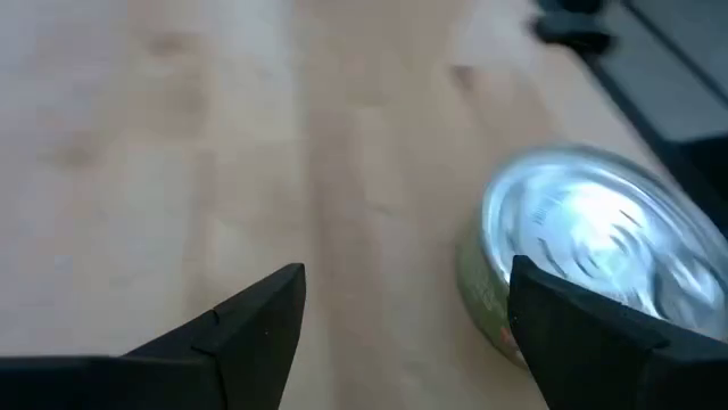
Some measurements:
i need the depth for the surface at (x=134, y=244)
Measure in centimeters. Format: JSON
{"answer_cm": 14.3}

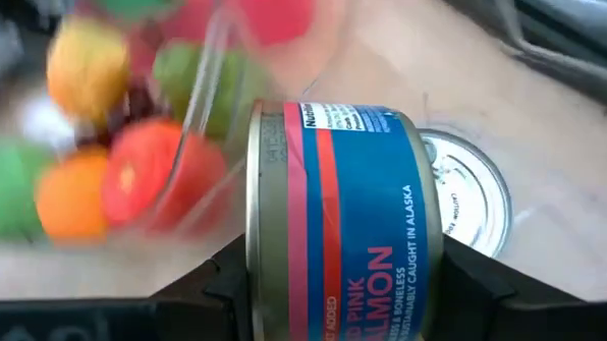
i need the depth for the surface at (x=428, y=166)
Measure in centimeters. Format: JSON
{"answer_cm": 8.3}

